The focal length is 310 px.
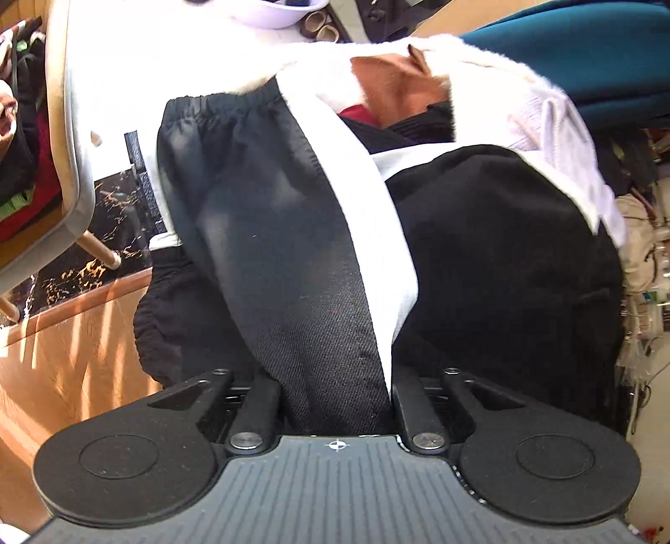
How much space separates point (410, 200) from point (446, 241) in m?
0.037

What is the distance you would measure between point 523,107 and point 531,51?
22.6 centimetres

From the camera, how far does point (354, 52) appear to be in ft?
1.023

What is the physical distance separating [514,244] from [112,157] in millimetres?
936

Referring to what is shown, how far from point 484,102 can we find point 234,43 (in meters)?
1.040

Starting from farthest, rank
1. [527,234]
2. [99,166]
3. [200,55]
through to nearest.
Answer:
[200,55]
[99,166]
[527,234]

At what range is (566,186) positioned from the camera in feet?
0.633

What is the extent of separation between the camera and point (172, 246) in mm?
265

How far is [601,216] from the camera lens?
0.214 meters

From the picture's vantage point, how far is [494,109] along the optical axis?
25.1 centimetres

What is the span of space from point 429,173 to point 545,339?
14.0 cm

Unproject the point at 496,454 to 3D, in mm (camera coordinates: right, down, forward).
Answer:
(33, 37, 51)

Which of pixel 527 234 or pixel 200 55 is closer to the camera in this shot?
pixel 527 234

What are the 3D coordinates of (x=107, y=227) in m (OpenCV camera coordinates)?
(-0.592, -0.126, 0.632)

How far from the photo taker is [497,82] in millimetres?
256

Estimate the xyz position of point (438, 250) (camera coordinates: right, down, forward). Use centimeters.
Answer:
(6.4, -1.6, 19.0)

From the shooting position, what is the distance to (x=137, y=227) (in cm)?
67.3

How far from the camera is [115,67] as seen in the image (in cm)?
65.6

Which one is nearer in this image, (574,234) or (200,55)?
(574,234)

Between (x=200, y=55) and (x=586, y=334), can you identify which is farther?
(x=200, y=55)

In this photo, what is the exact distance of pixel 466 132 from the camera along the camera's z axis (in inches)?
10.17

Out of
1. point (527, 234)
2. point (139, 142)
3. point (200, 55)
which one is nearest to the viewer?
point (527, 234)

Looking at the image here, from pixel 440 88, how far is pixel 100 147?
0.868m
